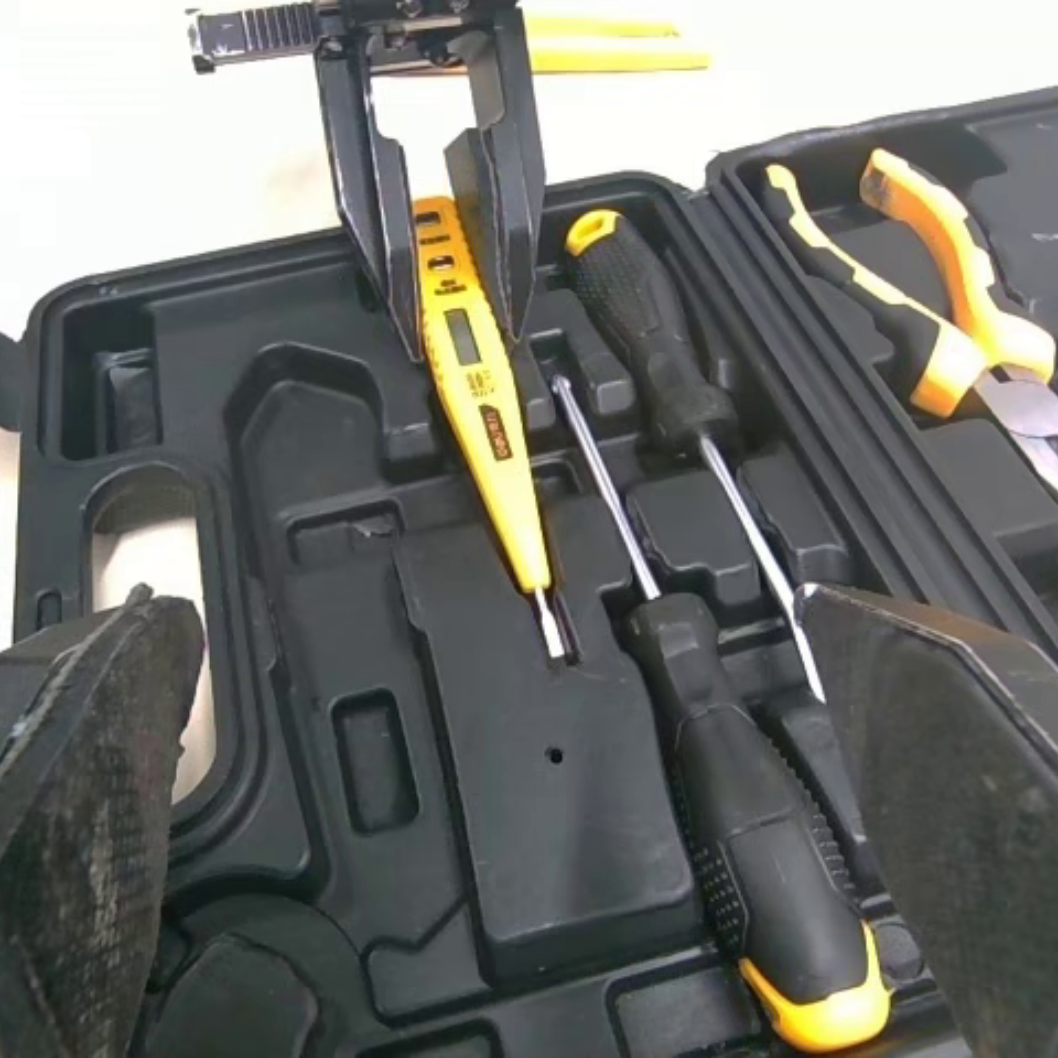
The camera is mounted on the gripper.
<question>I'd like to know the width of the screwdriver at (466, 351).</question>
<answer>15 millimetres</answer>
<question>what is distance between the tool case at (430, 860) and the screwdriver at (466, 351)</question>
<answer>115 millimetres</answer>
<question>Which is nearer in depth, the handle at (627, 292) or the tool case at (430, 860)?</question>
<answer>the tool case</answer>
